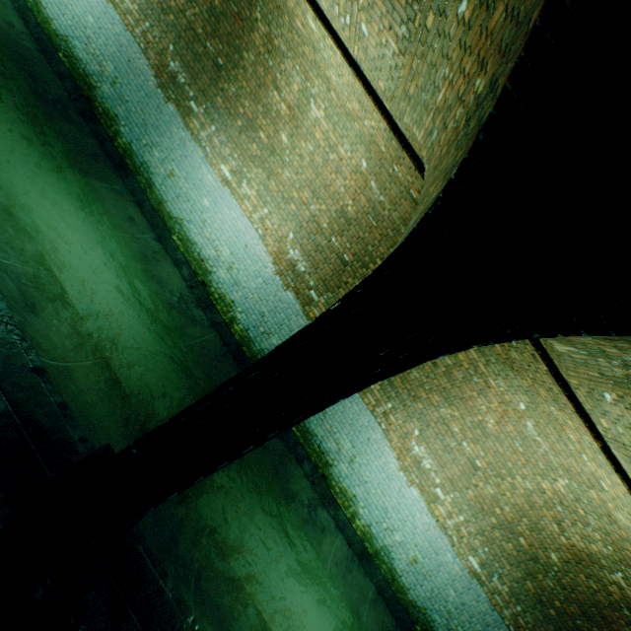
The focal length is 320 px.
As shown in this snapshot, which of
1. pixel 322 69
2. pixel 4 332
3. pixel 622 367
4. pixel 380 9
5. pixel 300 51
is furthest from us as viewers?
pixel 300 51

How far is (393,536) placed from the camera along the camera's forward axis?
682cm

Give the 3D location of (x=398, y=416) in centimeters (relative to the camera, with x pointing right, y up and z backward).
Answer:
(179, -217, -677)

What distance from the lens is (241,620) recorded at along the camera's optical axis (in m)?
3.42

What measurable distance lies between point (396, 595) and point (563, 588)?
10.8 feet

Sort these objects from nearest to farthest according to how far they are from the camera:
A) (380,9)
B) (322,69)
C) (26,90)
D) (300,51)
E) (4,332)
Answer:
(4,332) → (380,9) → (322,69) → (300,51) → (26,90)

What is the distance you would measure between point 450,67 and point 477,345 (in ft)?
7.48

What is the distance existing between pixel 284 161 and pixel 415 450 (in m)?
6.76

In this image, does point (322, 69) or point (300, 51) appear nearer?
point (322, 69)

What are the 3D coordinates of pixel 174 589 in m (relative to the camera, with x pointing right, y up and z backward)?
(-1.14, -2.21, -2.55)

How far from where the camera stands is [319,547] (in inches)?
239

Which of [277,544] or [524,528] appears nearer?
[277,544]

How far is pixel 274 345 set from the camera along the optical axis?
6965mm

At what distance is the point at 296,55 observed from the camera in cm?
559

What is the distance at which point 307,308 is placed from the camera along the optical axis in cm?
691

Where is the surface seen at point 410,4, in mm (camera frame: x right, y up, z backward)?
(861, 2813, -2854)

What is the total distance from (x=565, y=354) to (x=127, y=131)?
9141mm

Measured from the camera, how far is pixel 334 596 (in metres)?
5.60

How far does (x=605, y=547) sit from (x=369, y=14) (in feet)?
28.8

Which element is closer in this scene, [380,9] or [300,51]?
[380,9]

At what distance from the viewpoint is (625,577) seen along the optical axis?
5.44 m

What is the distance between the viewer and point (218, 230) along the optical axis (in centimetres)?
704

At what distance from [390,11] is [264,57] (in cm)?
405
